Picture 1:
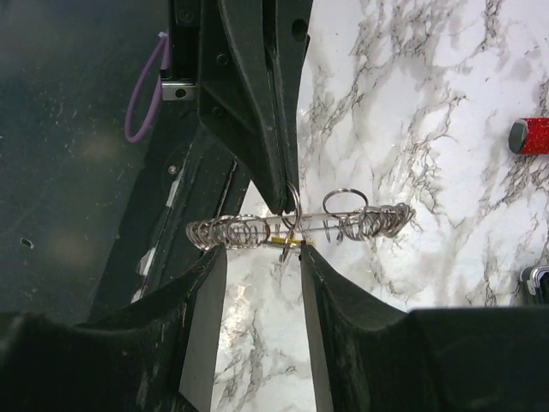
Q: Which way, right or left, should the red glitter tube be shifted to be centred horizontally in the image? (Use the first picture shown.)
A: left
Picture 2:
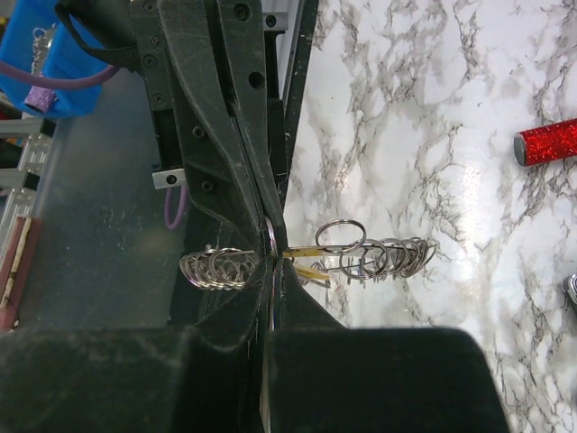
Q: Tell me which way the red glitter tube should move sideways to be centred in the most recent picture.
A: left
